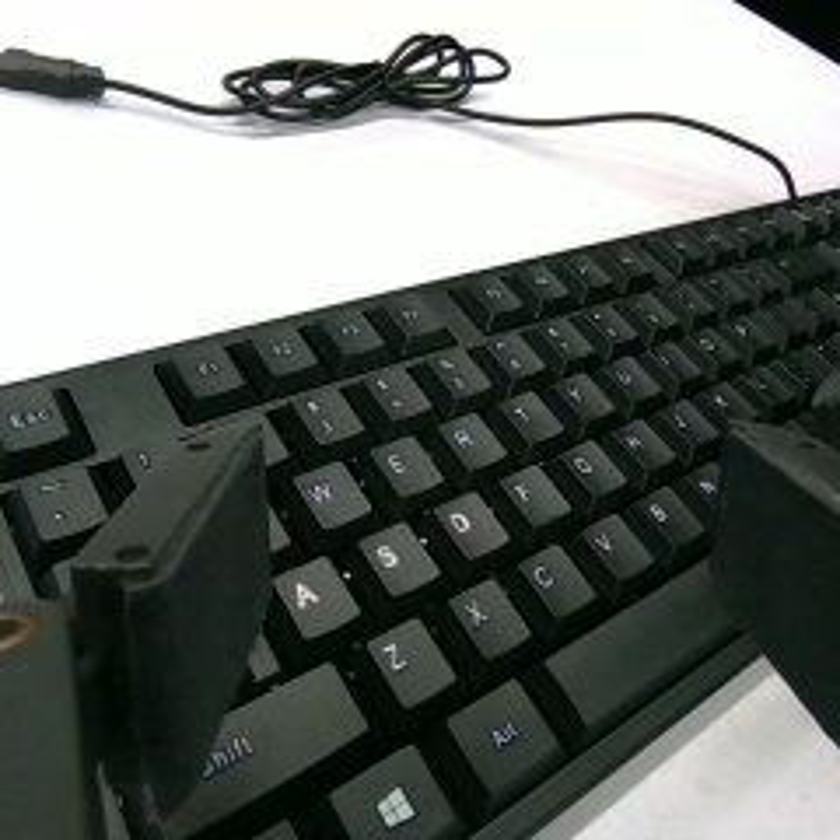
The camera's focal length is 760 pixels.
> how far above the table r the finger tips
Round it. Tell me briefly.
The fingertips are 7 cm off the table.
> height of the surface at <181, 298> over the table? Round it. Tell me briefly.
The surface at <181, 298> is 0 cm above the table.
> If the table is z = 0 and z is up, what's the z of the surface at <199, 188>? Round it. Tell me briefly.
Relative to the table, the height of the surface at <199, 188> is 0 cm.
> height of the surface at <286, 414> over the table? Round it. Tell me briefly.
The surface at <286, 414> is 2 cm above the table.
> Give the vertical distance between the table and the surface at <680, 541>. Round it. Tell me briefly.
Measured up from the table, the surface at <680, 541> is at 2 cm.
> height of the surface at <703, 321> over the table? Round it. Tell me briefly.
Relative to the table, the height of the surface at <703, 321> is 2 cm.
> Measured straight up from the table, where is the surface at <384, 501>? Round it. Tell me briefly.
Measured up from the table, the surface at <384, 501> is at 2 cm.
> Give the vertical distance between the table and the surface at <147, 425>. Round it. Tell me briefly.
Relative to the table, the height of the surface at <147, 425> is 2 cm.
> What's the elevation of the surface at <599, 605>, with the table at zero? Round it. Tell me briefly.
The surface at <599, 605> is 2 cm above the table.
